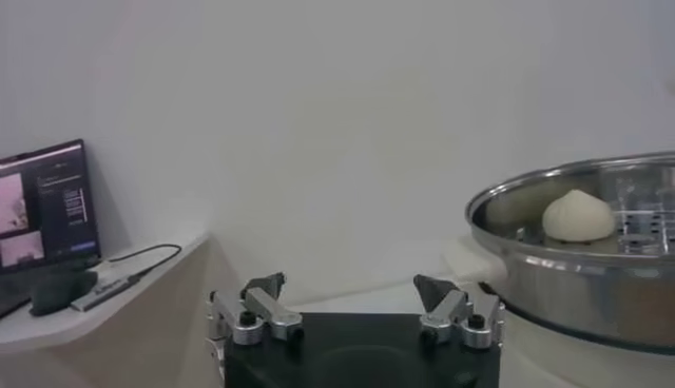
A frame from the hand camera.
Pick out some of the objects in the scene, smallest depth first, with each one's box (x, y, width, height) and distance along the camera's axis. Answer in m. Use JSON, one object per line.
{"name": "metal steamer pot", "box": [466, 153, 209, 201], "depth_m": 0.242}
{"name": "white steamed bun", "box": [542, 190, 73, 52], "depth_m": 0.415}
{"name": "black computer mouse", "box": [30, 271, 68, 45], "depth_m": 0.481}
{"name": "black laptop", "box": [0, 140, 100, 176], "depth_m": 0.720}

